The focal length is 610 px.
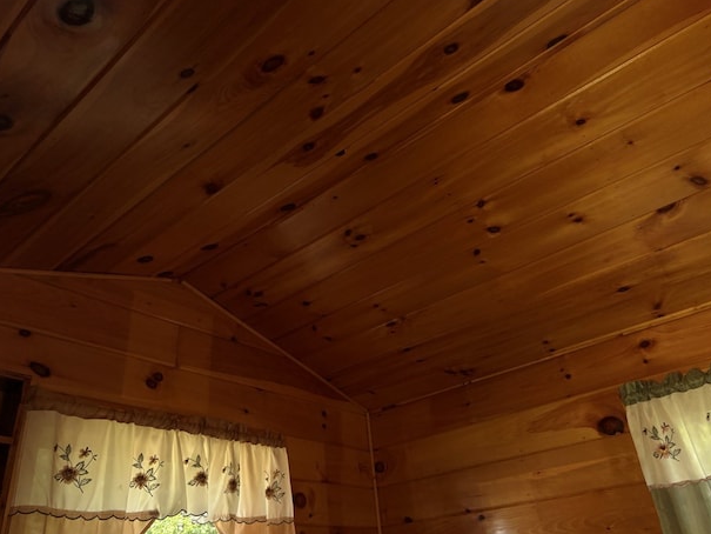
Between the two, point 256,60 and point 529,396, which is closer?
point 256,60

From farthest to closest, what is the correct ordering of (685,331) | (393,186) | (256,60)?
(685,331)
(393,186)
(256,60)

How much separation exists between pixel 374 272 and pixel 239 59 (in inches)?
40.1

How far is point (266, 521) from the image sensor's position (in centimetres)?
216

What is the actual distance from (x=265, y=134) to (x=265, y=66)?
0.23 metres

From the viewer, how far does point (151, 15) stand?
3.68 feet

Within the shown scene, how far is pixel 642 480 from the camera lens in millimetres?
2099

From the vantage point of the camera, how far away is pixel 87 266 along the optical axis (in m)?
2.03

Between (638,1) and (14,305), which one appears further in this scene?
(14,305)

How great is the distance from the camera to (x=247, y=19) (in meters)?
1.19

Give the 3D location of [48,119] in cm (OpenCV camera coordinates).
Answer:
(-65, -31, 129)

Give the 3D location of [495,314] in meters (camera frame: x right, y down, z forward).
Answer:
(0.52, 0.18, 2.26)

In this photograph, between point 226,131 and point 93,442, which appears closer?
point 226,131

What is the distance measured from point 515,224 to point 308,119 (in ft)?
2.50

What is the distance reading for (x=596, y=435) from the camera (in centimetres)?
225

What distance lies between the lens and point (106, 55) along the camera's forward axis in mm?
1173

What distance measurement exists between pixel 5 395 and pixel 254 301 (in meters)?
0.91

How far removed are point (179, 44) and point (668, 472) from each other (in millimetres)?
1929

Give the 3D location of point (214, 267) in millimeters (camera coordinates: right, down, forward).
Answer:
(-503, 2, 2177)

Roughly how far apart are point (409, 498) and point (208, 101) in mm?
1951

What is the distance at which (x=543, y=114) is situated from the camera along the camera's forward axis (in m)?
1.59

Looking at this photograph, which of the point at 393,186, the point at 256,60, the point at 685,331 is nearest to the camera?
the point at 256,60

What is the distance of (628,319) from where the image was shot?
223cm
